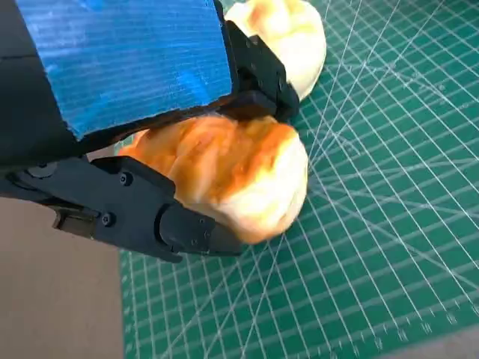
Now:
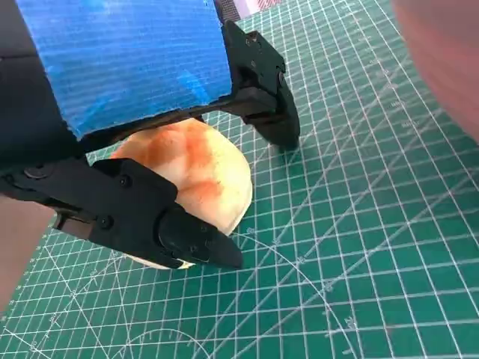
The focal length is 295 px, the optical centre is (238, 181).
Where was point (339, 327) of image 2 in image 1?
[411, 77]
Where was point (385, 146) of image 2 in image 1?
out of view
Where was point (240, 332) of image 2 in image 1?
[343, 110]
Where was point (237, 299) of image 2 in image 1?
[330, 97]
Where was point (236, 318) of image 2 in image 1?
[335, 105]
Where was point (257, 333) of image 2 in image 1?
[356, 105]
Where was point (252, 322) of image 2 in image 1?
[349, 102]
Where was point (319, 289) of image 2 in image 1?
[388, 67]
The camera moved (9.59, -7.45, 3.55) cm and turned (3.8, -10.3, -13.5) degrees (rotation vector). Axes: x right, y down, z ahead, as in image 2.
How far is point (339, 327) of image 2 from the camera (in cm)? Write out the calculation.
Match in image 1: (411, 77)
Lens distortion: small
Corrected for the turn = (411, 77) rotated by (-3.8, 10.3, 13.5) degrees = (508, 140)
Parallax in y = 140 - 327 = -187 px
Pixels from centre = 140 - 181 = -41 px
Depth = (focal length * move down - pixels from centre * move ahead) / parallax = (295 * (-7.45) - (-41) * 3.55) / (-187) = (-2197.75 - (-145.55)) / (-187) = -2052.2 / (-187) = 11.0 cm
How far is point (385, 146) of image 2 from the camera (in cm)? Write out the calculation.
Match in image 1: out of view, so can't triangulate
Depth by eye: about 14.5 cm
